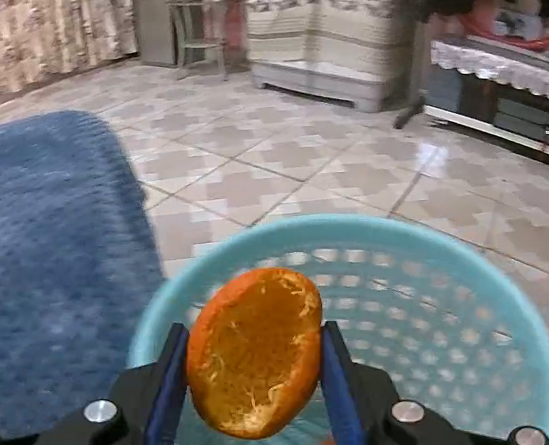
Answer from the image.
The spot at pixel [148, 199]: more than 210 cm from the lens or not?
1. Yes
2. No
2
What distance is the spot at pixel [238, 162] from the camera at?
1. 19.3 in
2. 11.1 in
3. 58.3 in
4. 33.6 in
3
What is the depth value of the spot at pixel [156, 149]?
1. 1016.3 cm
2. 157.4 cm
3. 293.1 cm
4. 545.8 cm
2
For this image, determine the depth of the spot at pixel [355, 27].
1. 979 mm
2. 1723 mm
2
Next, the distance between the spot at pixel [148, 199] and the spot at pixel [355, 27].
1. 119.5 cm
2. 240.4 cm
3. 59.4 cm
1
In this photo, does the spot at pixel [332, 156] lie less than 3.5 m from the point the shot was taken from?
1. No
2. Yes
2
